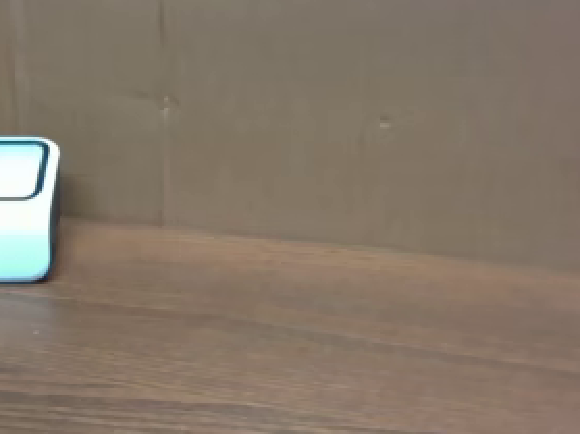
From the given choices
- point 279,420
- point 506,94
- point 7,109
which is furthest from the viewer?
point 7,109

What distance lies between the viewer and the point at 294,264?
597mm

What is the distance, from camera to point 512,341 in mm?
509

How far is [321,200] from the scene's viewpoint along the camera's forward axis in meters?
0.626

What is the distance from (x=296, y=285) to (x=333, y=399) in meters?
0.150

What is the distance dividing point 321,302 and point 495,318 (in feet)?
0.425

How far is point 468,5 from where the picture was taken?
0.554 meters

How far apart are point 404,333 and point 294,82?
0.753 ft

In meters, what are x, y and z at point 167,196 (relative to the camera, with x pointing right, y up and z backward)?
(-0.119, 0.020, -0.640)

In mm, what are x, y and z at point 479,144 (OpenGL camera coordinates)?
(152, 59, -593)

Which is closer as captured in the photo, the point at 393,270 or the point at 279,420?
the point at 279,420

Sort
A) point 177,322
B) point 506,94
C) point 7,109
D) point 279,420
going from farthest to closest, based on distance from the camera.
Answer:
point 7,109
point 506,94
point 177,322
point 279,420

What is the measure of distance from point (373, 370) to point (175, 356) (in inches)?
5.17

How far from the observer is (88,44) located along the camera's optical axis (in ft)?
1.940

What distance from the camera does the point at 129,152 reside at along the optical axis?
626mm

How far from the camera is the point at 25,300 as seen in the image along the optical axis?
1.629 feet

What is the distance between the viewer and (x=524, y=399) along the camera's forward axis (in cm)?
44.2

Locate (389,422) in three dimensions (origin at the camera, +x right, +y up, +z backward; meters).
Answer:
(0.057, -0.122, -0.407)

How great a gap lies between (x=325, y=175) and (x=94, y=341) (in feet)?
0.860

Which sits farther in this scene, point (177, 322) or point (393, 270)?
point (393, 270)

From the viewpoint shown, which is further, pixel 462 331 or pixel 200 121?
pixel 200 121

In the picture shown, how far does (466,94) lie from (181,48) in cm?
23.9

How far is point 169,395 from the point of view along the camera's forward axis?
40.9cm
